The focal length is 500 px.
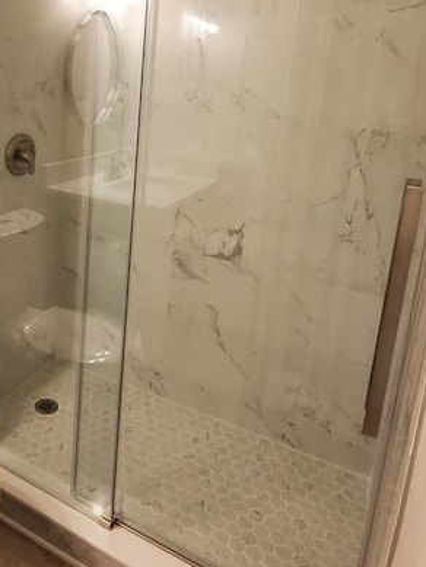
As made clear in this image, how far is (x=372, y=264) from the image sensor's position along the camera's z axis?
1877mm

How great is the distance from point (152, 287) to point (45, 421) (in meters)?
0.67

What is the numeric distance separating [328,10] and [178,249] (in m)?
1.04

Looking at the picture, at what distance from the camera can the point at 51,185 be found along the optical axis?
193 centimetres

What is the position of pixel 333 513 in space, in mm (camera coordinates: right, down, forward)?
(364, 715, 1939)

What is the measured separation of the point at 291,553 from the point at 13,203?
4.79 feet

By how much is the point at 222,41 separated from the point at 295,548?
1656 millimetres

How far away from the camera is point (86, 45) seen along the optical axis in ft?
5.82

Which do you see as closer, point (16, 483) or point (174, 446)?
point (16, 483)

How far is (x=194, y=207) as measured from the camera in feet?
6.52

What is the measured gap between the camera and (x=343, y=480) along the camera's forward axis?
2.09 metres

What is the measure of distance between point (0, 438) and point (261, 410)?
1007 mm

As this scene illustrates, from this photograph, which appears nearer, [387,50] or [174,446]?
[387,50]

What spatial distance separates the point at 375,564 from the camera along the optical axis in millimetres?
1448

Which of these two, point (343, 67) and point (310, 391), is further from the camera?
point (310, 391)

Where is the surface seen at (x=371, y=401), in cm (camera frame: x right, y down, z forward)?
(39, 28, 149)

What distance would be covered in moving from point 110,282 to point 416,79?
122cm

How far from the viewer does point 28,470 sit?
1.80 m

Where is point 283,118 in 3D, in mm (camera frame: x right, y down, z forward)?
(248, -603, 1775)

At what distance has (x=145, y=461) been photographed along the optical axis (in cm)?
198

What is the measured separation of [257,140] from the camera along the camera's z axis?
6.00ft
